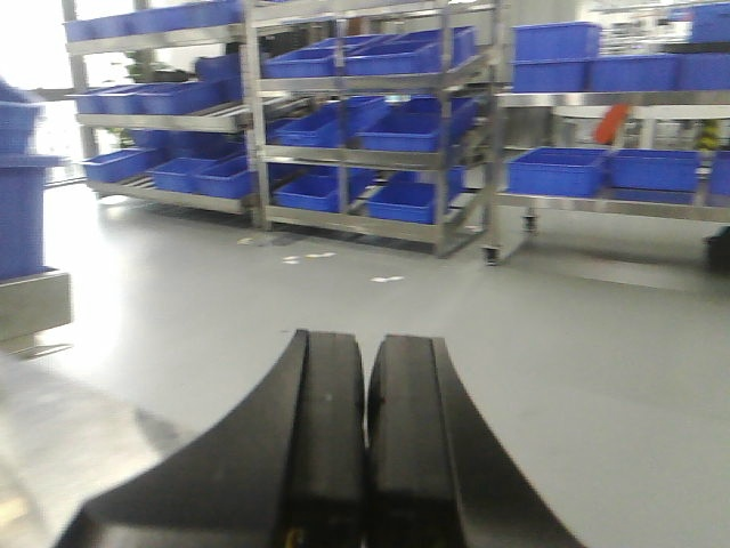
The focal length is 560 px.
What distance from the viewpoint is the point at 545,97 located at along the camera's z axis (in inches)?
100.90

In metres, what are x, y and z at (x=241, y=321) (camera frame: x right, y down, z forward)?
(-0.467, 0.304, 2.356)

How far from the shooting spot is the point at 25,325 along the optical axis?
0.842 meters

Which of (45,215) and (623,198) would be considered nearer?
(45,215)

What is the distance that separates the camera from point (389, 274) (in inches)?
109.99

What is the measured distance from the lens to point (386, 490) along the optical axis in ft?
0.245

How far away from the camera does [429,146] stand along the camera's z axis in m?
2.845

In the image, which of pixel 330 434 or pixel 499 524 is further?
pixel 330 434

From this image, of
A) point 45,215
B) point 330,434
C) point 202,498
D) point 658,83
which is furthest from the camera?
point 658,83

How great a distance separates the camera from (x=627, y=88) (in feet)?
8.087

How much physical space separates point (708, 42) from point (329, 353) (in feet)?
9.231

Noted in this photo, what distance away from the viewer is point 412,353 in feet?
0.353

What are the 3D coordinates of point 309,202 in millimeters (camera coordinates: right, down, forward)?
(-254, -270, 3301)

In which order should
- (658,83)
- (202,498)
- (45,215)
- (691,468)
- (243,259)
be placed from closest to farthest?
(202,498) < (45,215) < (691,468) < (658,83) < (243,259)

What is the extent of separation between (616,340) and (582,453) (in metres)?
0.707

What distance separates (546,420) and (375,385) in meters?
1.693

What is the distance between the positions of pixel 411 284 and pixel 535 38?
48.89 inches

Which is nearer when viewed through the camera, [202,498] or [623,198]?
[202,498]

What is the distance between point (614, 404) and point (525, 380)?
26.4 cm

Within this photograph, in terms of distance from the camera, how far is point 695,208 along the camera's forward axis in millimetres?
2378

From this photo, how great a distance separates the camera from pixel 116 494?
0.067 metres

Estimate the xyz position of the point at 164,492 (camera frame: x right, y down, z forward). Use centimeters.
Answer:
(-2.2, 2.9, 6.7)
